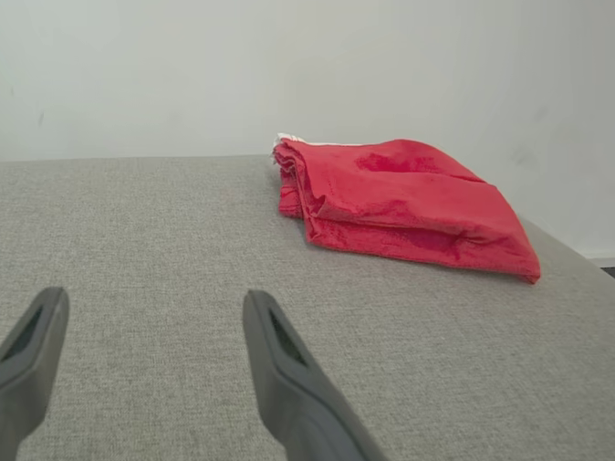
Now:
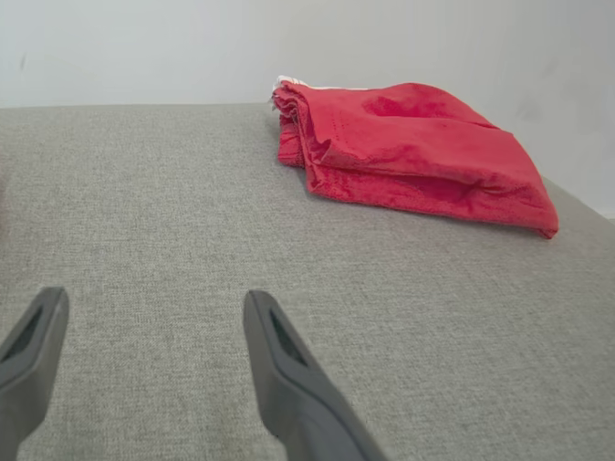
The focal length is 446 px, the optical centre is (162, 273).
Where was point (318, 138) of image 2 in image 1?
[314, 193]
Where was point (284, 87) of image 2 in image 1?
[283, 144]
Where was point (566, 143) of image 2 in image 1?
[560, 186]
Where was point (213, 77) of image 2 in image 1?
[218, 129]
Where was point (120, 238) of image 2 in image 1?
[136, 286]
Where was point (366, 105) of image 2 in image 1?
[359, 161]
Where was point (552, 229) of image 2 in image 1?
[534, 275]
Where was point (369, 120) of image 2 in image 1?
[360, 176]
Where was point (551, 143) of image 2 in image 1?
[545, 187]
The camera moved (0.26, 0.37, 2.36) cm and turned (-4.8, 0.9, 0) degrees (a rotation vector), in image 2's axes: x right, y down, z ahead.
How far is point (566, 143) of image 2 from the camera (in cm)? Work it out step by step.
In image 1: (560, 186)
Lens distortion: too large to triangulate
Estimated depth ≈ 67.6 cm
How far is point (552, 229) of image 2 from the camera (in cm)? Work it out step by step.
In image 1: (534, 275)
Lens distortion: too large to triangulate
Estimated depth ≈ 24.3 cm
